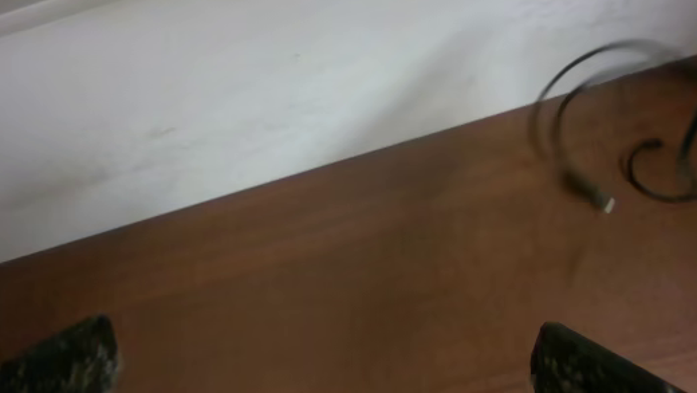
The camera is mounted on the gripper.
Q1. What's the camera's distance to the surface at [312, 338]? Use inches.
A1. The surface at [312, 338] sits about 22.8 inches away.

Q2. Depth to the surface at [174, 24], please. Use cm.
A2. Somewhere near 48.1 centimetres.

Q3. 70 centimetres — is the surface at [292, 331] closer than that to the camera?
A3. Yep

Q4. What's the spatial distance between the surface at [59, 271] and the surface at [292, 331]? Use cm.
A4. 42.6 centimetres

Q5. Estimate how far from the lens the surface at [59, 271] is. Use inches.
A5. 27.8 inches, roughly.

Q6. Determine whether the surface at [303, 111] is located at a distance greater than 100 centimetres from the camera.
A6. Nope

